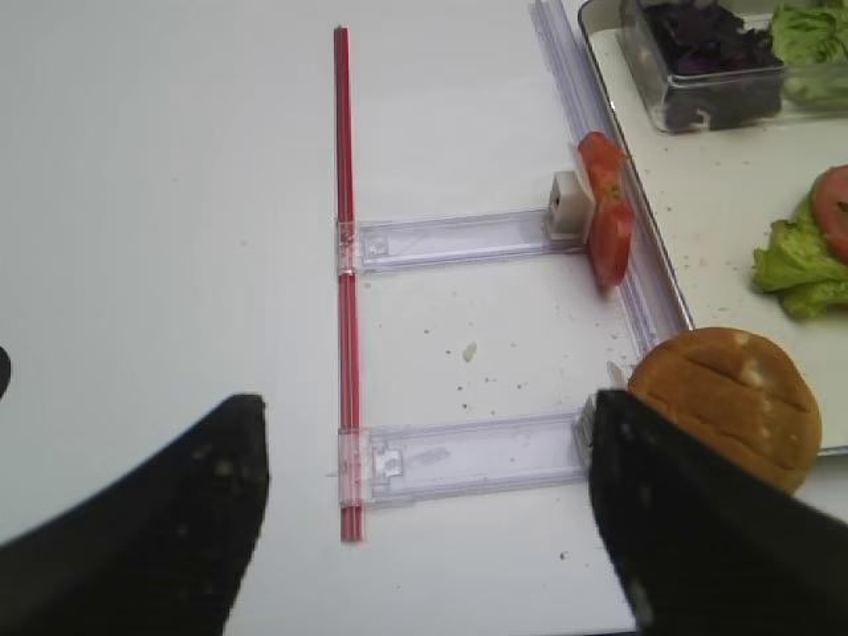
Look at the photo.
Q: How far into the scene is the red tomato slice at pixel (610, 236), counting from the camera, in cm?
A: About 34.9cm
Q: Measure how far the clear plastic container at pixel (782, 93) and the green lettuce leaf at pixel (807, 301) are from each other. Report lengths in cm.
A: About 15.6cm
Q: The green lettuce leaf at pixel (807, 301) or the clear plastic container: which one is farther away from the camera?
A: The clear plastic container
